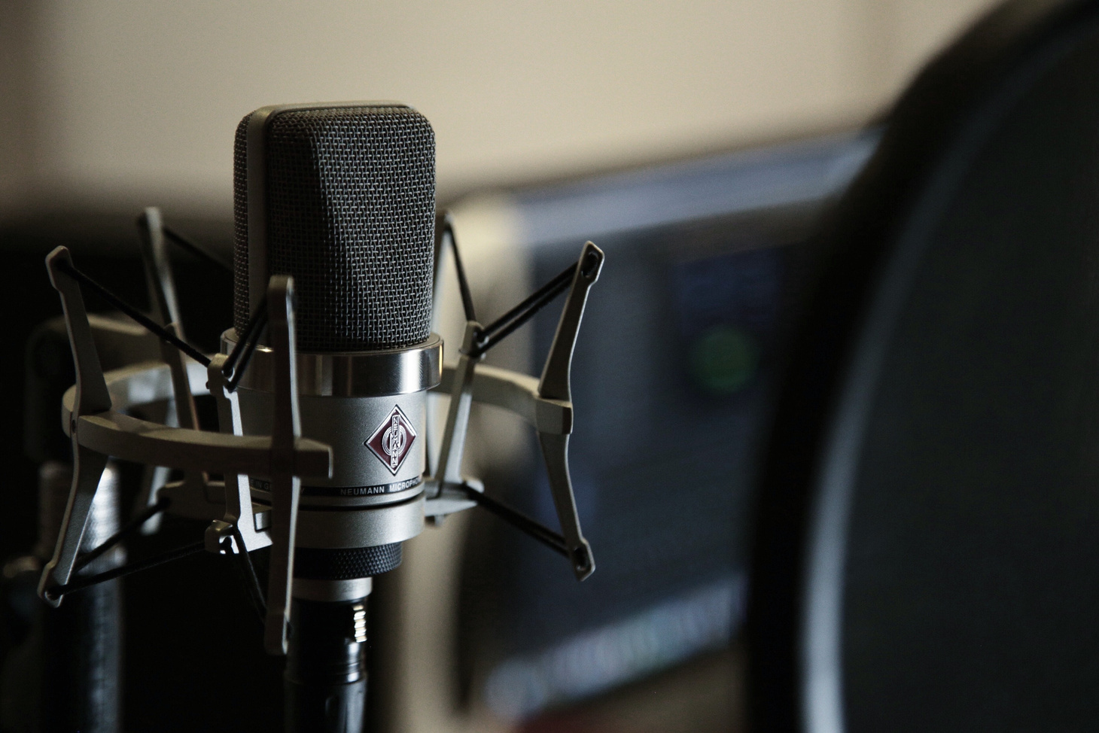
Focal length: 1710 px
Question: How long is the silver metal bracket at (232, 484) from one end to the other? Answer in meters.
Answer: 0.046 m.

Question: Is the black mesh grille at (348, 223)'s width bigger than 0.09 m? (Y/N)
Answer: N.

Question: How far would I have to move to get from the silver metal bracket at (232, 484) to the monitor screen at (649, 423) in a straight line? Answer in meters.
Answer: 0.509 m.

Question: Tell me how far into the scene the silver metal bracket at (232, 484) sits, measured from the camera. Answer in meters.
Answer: 0.389 m.

